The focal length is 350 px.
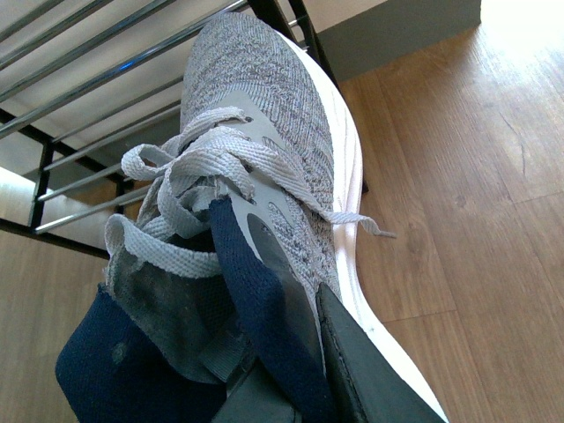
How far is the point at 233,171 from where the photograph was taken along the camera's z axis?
8.6 cm

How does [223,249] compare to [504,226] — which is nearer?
[223,249]

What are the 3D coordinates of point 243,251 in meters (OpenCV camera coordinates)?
(-0.008, 0.007, 0.070)

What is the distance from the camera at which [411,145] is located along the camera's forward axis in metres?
0.578

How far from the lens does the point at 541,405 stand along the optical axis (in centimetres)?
41.2

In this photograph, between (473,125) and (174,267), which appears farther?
(473,125)

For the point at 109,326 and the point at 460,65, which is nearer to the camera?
the point at 109,326

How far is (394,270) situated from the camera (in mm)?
529

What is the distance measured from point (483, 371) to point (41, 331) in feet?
2.738

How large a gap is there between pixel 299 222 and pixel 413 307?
45.3 cm

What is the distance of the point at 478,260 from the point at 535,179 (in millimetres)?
140

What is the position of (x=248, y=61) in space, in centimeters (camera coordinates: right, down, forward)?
(-1.6, -7.3, 16.4)

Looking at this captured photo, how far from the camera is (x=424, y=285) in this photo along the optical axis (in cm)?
50.7

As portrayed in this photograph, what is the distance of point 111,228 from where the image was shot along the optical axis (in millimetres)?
100

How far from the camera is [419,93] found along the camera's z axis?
60.4 centimetres

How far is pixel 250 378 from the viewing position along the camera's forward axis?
63mm

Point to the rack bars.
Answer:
(84, 48)
